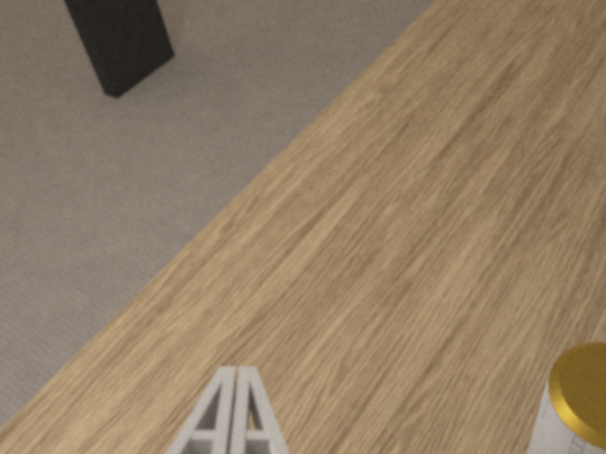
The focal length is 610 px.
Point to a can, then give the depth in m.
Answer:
(589, 420), 0.258 m

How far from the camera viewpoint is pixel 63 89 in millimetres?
2295

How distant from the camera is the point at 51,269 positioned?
1638 millimetres

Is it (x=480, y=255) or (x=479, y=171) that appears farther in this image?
(x=479, y=171)

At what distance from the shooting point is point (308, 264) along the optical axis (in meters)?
0.514

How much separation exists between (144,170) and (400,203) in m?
1.460

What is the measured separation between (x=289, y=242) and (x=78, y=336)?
1102 millimetres

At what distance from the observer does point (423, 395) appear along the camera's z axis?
42.0 centimetres

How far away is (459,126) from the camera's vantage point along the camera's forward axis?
61.1 centimetres

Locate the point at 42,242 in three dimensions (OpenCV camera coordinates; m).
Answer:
(-0.741, 0.043, 1.718)

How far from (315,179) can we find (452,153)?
0.435 ft

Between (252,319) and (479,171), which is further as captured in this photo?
(479,171)

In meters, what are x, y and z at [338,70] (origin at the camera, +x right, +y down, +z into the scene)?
(0.125, -0.543, 2.112)

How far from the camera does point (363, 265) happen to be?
1.658 feet

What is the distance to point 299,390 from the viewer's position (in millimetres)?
435

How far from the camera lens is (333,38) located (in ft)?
7.430

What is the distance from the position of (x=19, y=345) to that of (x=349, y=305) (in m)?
1.250
